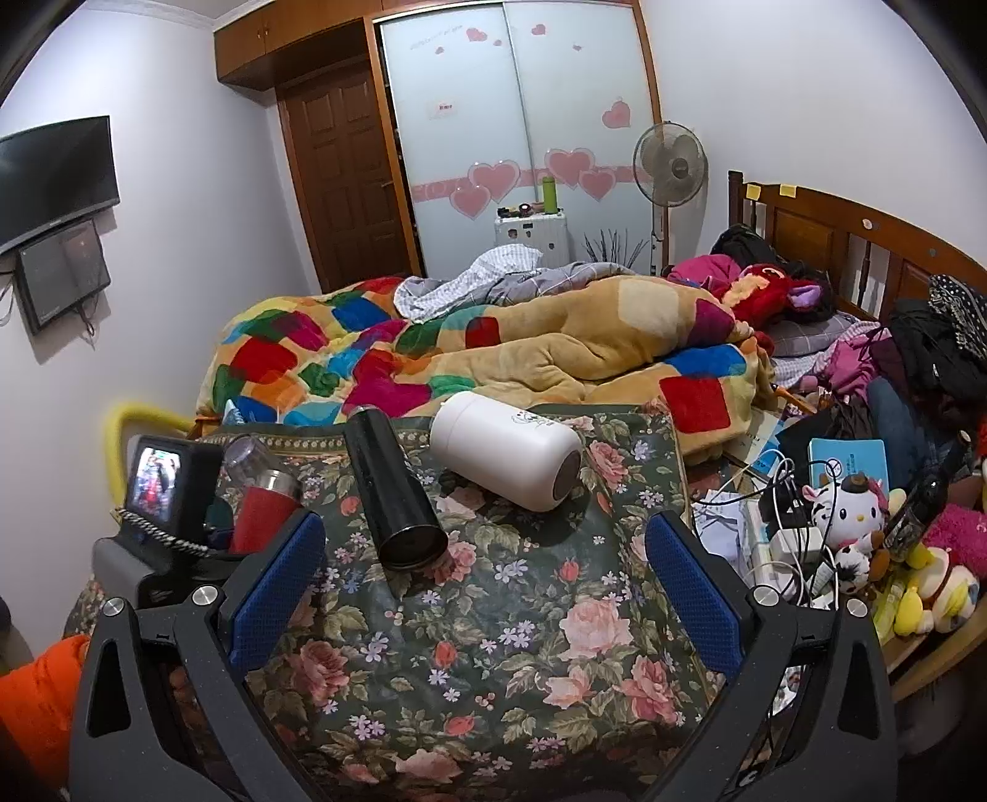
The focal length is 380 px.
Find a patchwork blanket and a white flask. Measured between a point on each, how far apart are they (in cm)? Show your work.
Patchwork blanket: pixel (293, 360), depth: about 81.5 cm
White flask: pixel (516, 452), depth: about 31.3 cm
Gap in the image plane: about 49.2 cm
Depth gap = 81.5 - 31.3 = 50.2 cm
Straight-line distance = sqrt(gap in the image plane^2 + depth gap^2) = sqrt(49.2^2 + 50.2^2) = 70.3 cm
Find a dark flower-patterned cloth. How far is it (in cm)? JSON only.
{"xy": [536, 664], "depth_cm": 23.4}
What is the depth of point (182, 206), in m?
1.246
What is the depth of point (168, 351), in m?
1.235
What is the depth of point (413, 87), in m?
1.490
